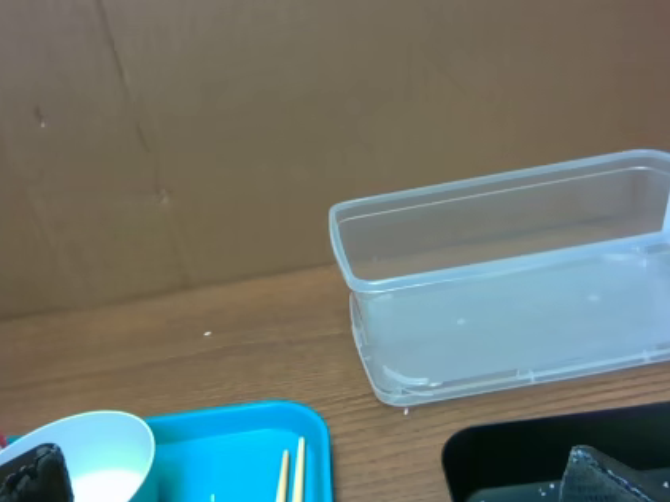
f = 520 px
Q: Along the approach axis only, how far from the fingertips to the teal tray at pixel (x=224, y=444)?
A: 22 centimetres
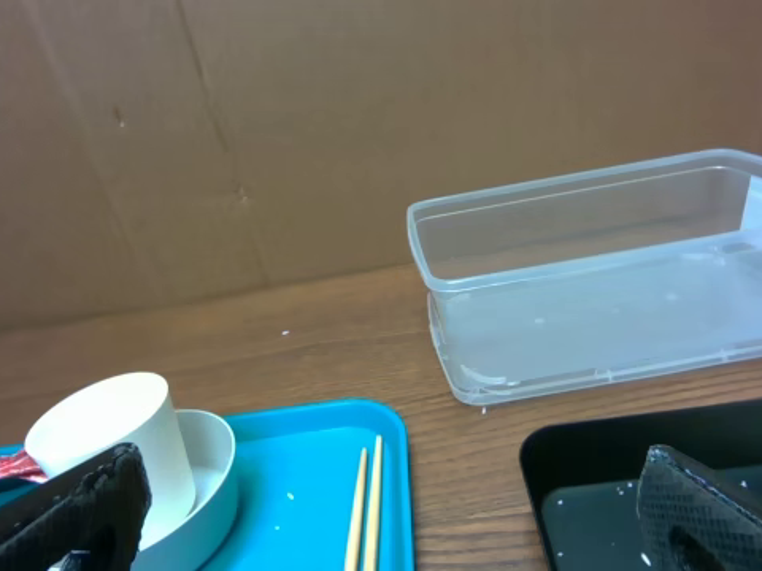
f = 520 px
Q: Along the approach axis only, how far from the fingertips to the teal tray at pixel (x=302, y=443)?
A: 22 centimetres
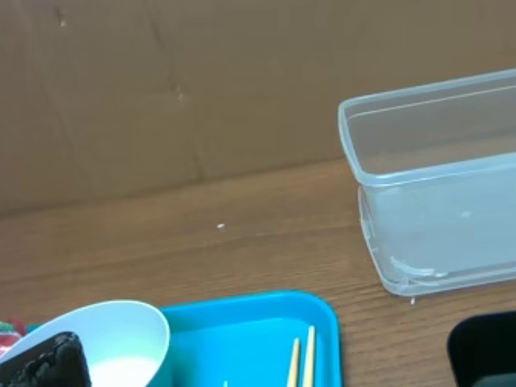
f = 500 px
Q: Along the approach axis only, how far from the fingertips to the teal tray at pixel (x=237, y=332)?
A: 22 centimetres
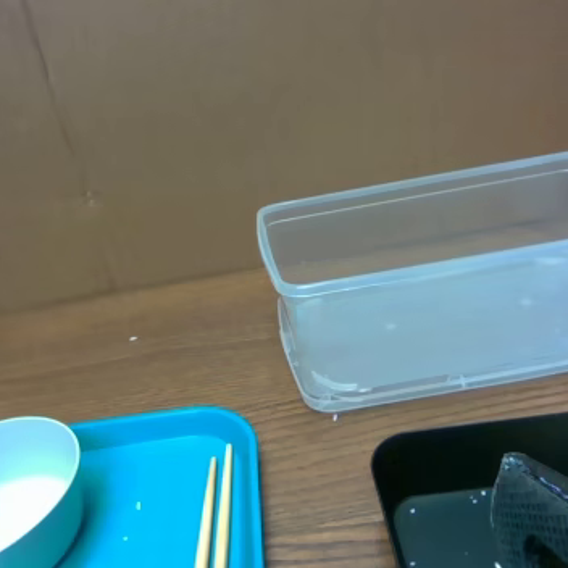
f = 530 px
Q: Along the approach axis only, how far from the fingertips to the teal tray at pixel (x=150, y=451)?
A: 22 centimetres
